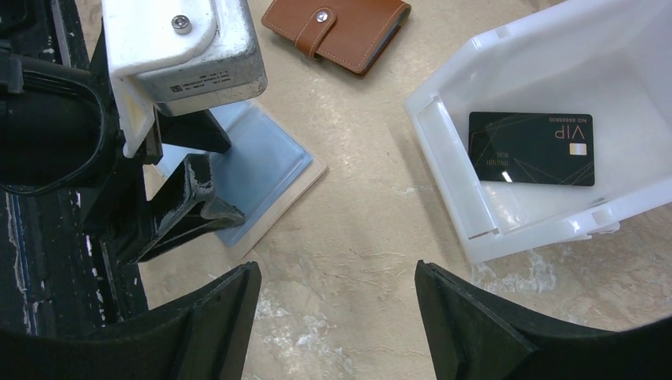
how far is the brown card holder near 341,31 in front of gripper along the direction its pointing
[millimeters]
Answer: 203 millimeters.
